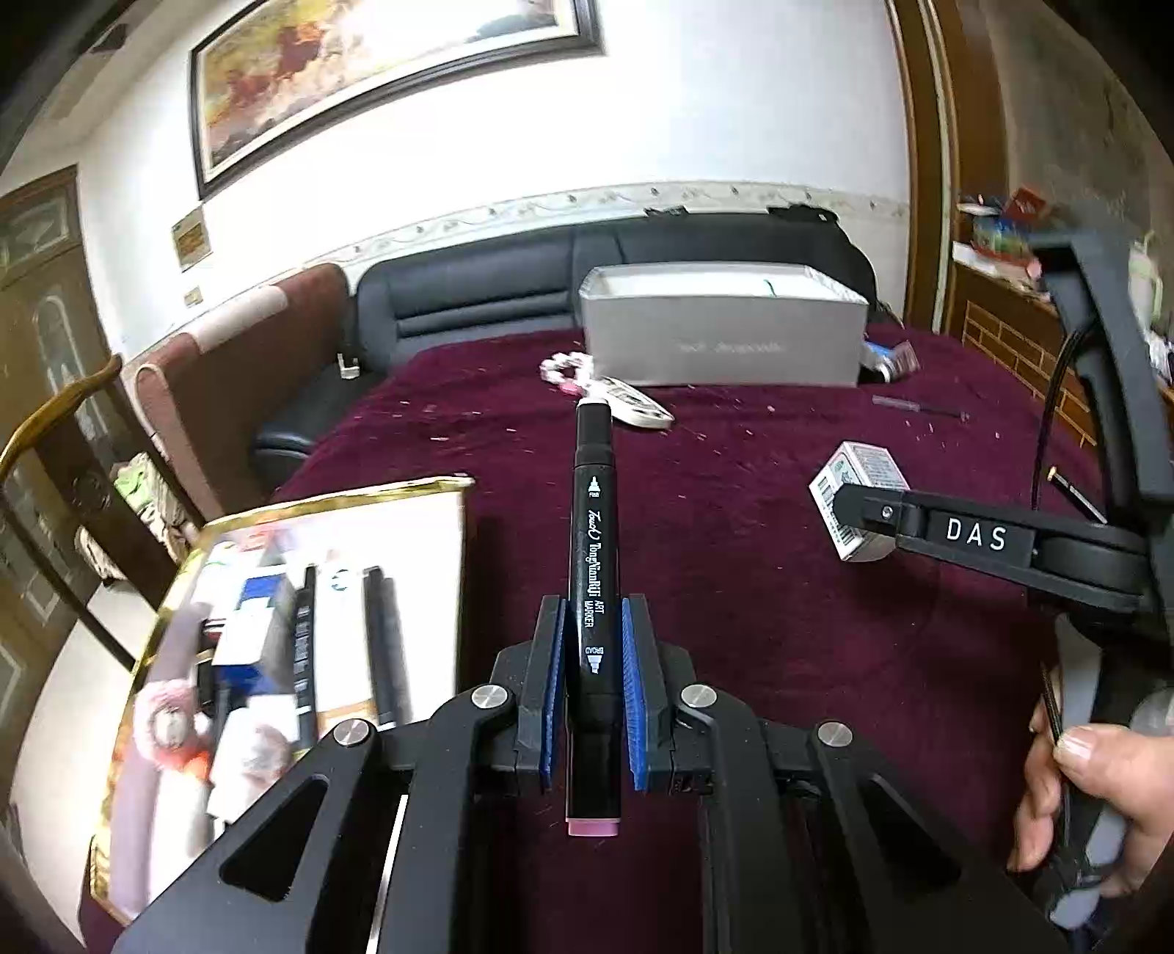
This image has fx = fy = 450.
Operator: Quick check: width of the black art marker at column 593, row 558?
Robot: Somewhere near 0.014 m.
Operator: Which of the black art marker at column 593, row 558 and the dark red cloth at column 734, row 588 is at the front, depth-wise?
Robot: The black art marker is nearer.
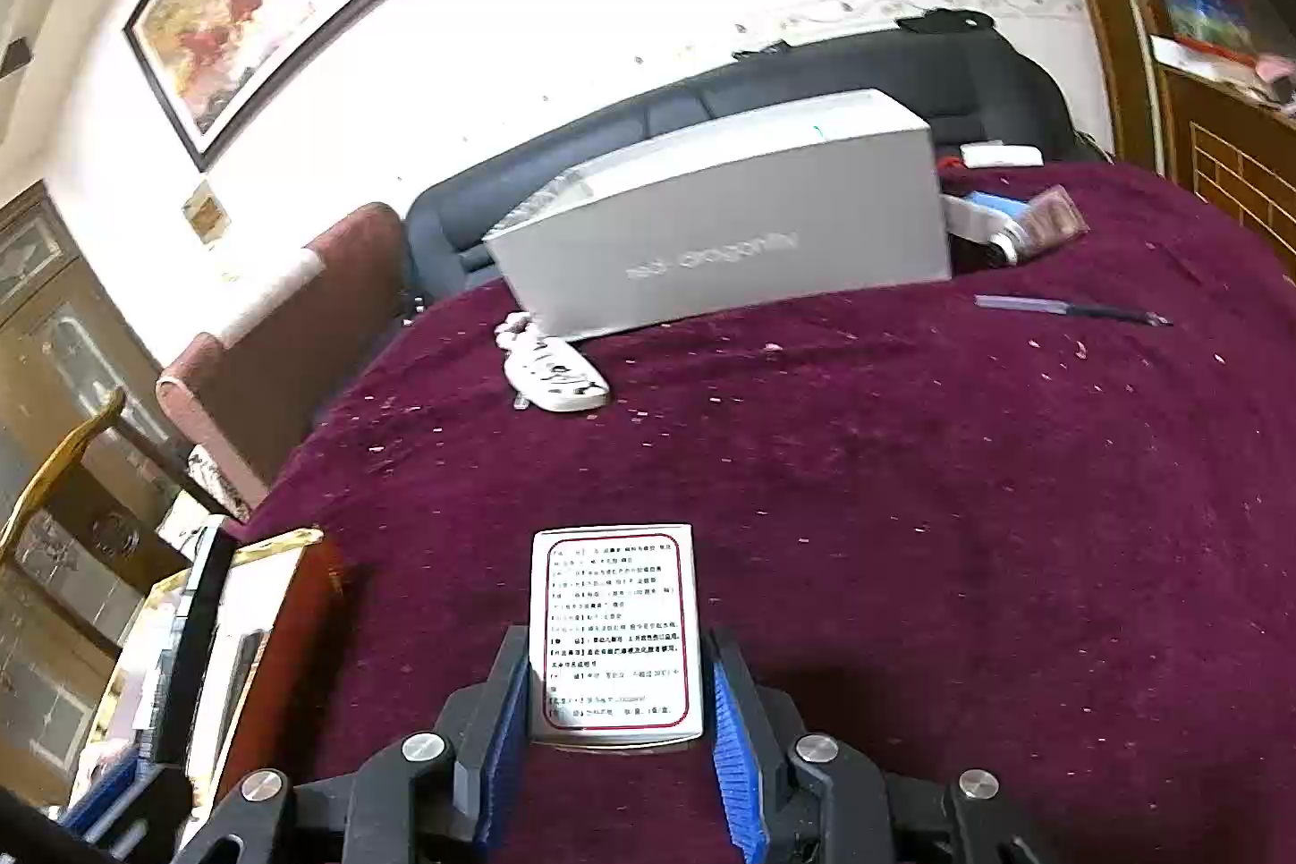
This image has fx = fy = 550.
Operator: Quick check: width of the small box at column 615, row 631?
Robot: Somewhere near 0.035 m.
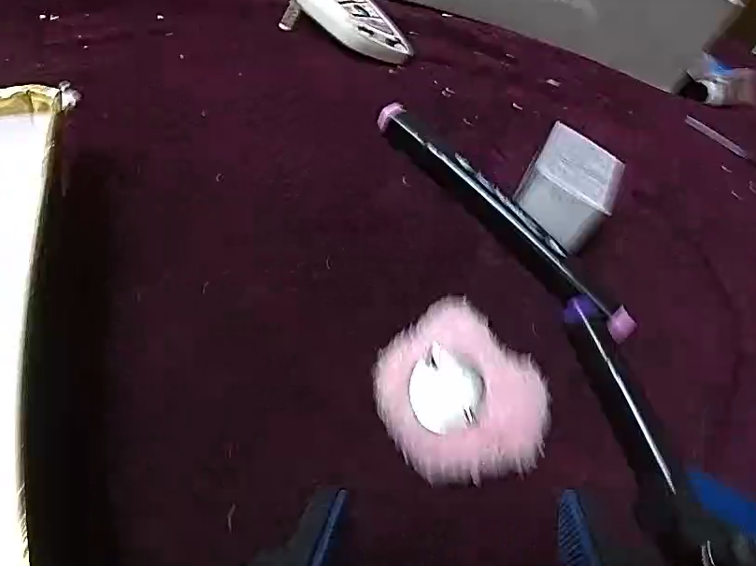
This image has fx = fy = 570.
Operator: Quick check: width of the pink fluffy ball at column 463, row 389?
Robot: Somewhere near 0.061 m.
